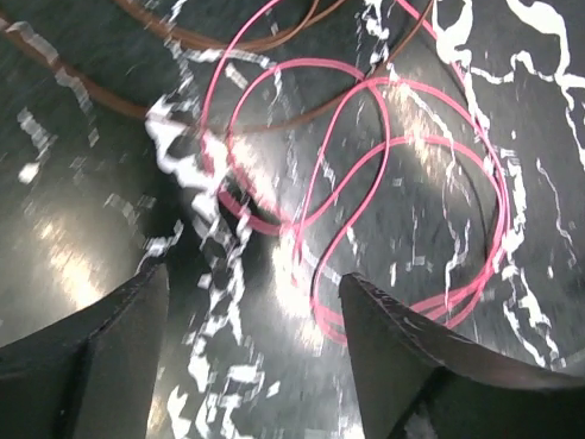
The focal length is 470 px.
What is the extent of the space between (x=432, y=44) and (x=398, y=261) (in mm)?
98

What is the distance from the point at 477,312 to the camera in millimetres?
236

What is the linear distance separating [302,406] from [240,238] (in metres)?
0.087

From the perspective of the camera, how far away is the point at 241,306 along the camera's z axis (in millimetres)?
205

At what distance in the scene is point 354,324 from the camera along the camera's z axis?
0.438 feet

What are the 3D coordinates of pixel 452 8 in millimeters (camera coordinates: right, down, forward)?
(70, -93, 209)

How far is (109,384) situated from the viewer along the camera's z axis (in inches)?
3.32

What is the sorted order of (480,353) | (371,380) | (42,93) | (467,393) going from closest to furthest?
1. (467,393)
2. (480,353)
3. (371,380)
4. (42,93)

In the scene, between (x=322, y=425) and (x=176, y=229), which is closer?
(x=176, y=229)

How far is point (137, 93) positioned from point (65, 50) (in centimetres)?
3.0

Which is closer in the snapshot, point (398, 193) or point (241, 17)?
point (241, 17)

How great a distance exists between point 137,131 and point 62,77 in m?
0.034

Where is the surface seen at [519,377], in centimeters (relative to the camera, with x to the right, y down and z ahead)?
(3.3, 2.3, 6.9)

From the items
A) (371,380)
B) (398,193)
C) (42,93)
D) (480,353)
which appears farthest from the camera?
(398,193)

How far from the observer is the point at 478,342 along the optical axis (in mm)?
239

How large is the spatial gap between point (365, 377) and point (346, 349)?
103 millimetres

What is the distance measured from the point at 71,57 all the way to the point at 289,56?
86 mm

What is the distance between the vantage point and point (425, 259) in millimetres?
224

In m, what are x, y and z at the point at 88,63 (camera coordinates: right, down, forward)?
(-0.079, -0.061, 0.175)

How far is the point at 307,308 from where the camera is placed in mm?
213

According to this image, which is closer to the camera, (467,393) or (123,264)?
(467,393)

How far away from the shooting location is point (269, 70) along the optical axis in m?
0.193

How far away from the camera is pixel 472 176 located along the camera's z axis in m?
0.223
